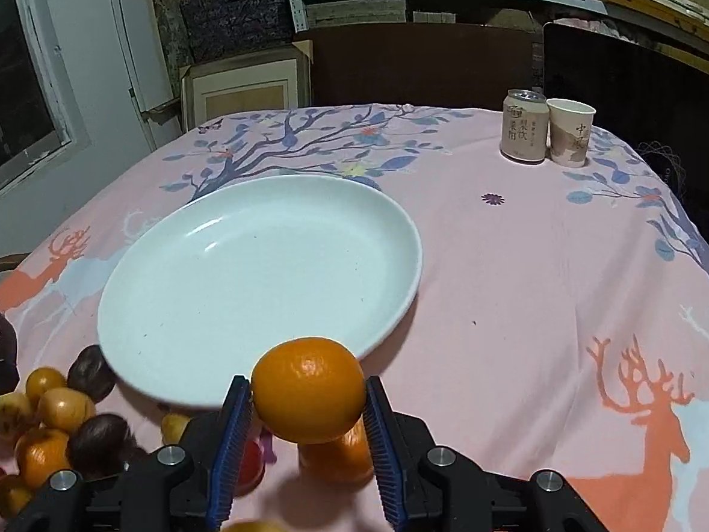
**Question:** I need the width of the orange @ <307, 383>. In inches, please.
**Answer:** 1.4 inches

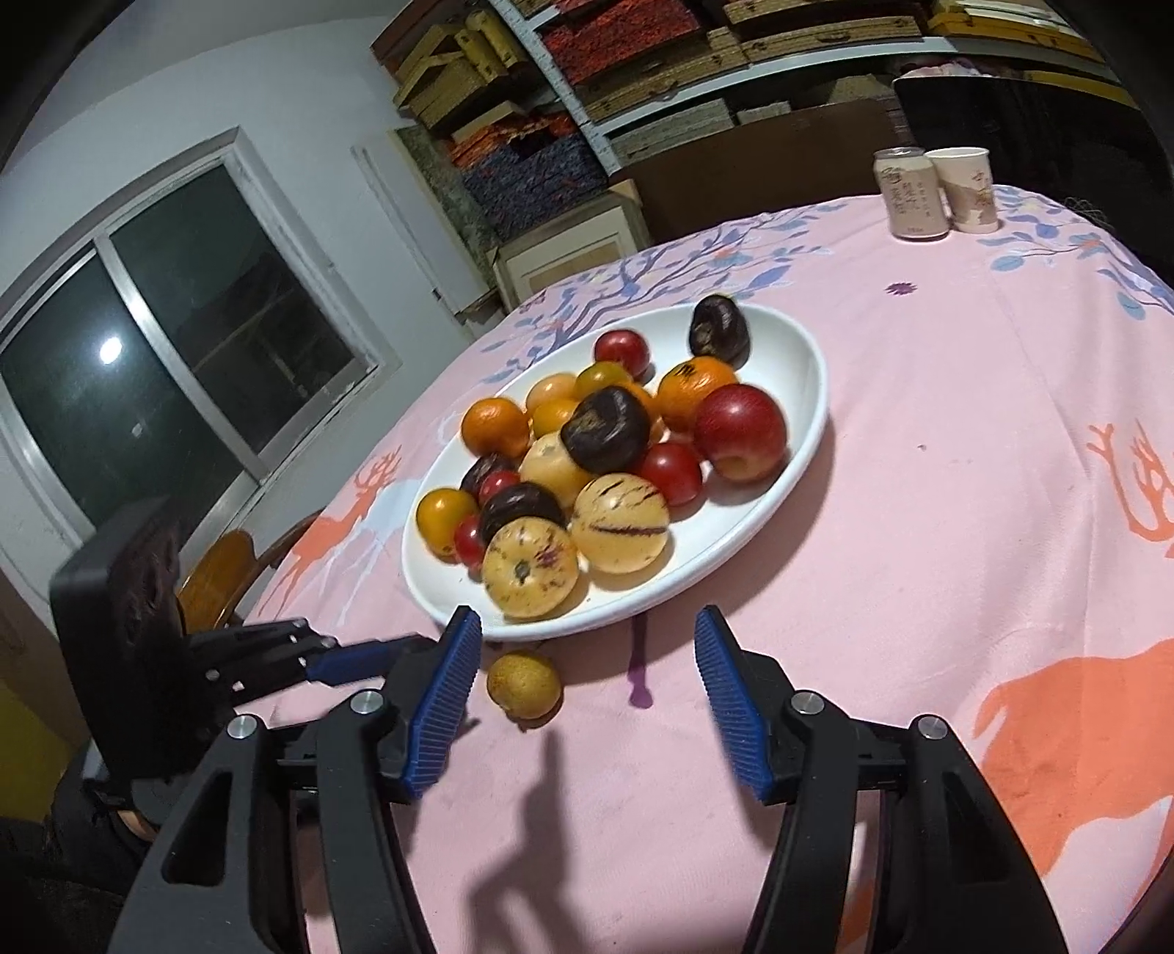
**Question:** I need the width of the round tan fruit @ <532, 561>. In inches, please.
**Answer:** 1.7 inches

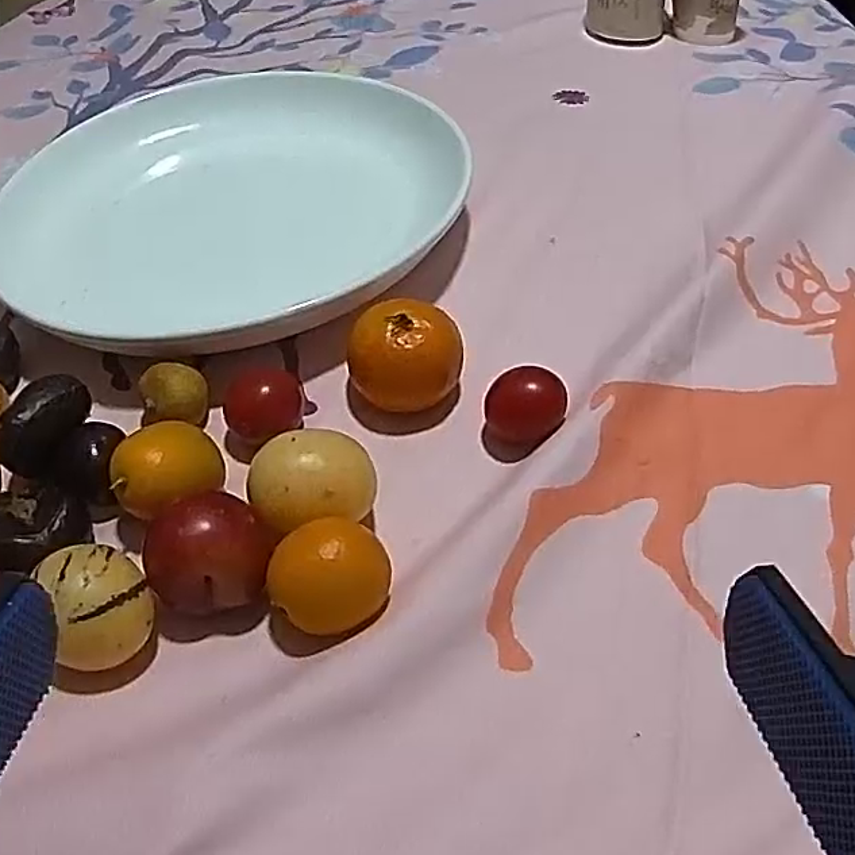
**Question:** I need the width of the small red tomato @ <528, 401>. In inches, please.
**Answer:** 1.2 inches

